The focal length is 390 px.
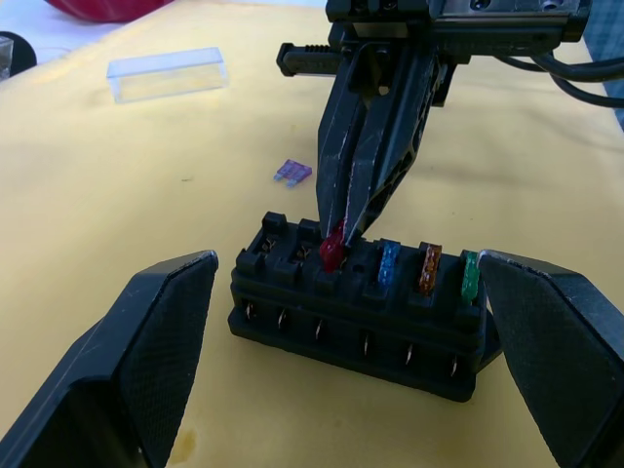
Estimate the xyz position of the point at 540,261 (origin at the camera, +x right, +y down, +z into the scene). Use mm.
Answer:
(51, 7, 84)

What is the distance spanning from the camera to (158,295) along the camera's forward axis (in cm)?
7.0

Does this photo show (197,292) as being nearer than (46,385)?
No

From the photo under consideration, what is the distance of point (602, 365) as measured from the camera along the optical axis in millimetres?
60

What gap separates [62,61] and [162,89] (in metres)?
0.163

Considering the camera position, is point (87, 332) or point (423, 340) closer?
point (87, 332)

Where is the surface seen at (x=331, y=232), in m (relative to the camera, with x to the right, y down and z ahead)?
(0.008, 0.001, 0.142)

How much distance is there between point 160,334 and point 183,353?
0.040 feet

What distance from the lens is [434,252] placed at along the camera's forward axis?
13.5 cm

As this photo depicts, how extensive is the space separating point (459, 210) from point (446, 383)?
0.345 feet

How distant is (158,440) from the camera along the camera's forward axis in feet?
0.223

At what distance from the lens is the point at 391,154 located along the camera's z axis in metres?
0.131

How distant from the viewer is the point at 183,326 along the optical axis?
0.262 ft

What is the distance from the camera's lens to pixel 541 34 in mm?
128

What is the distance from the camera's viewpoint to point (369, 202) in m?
0.135

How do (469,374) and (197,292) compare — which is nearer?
(197,292)

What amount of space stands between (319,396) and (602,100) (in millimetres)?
293

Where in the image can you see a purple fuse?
[293,174]
